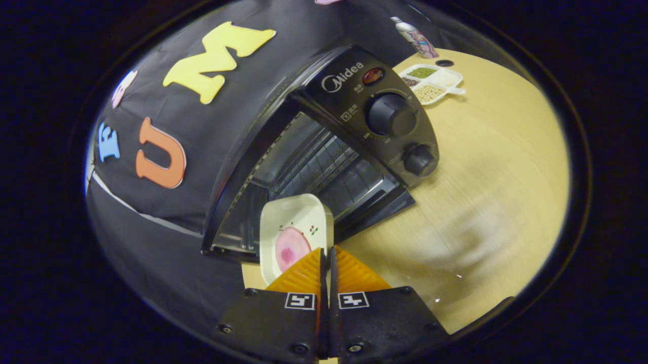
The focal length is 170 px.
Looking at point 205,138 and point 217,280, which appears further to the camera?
point 217,280

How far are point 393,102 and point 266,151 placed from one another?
0.101 meters

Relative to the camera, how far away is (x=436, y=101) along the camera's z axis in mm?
215

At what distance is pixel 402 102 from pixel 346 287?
139 mm

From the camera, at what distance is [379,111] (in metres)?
0.096

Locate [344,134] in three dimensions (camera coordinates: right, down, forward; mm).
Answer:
(14, -41, 113)

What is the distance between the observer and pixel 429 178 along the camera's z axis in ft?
0.644

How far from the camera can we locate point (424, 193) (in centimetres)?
19.4

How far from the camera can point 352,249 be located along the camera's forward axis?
233 mm

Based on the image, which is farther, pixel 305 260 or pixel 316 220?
pixel 316 220

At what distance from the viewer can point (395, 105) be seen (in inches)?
3.50

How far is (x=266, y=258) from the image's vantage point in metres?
0.214

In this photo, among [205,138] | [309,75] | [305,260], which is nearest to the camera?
[309,75]

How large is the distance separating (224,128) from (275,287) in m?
0.548

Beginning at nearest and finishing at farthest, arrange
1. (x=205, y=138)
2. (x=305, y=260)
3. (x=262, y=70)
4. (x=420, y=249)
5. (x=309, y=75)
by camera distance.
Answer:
(x=309, y=75)
(x=305, y=260)
(x=420, y=249)
(x=262, y=70)
(x=205, y=138)

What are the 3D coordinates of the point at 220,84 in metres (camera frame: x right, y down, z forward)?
(-0.318, -0.352, 0.326)

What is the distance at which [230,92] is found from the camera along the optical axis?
1.173ft

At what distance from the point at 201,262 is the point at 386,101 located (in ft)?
3.442

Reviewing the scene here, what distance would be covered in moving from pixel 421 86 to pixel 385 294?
1.256 ft

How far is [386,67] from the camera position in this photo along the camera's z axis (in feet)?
0.252

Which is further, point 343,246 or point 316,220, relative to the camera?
point 343,246

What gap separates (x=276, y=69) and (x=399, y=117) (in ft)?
1.532

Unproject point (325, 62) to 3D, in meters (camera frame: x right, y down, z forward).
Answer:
(0.000, -0.082, 0.071)
